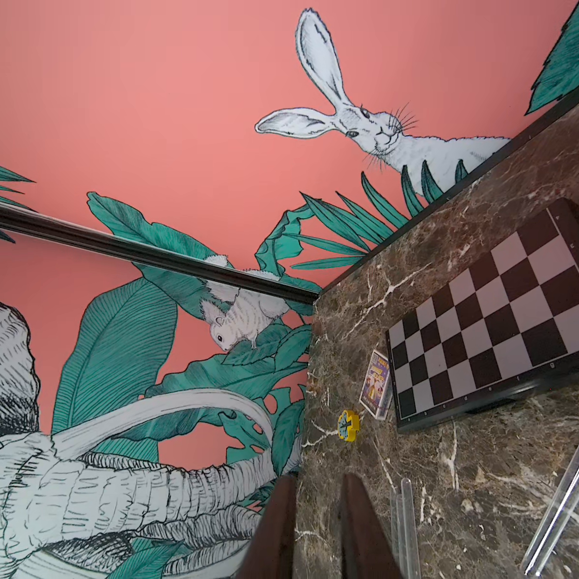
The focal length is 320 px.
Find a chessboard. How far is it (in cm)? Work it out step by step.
Pixel: (528, 324)
Edges: (479, 257), (526, 395)
Apparent size = sqrt((526 - 479)**2 + (395 - 257)**2) = 146 px
Physical size ~ 14.3 cm
Distance from the camera = focal length * physical size / apparent size = 320 * 14.3 / 146 = 31.3 cm
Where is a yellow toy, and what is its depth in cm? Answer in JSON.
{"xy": [348, 425], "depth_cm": 58.2}
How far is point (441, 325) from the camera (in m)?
0.40
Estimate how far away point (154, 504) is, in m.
0.67
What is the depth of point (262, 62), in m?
0.38
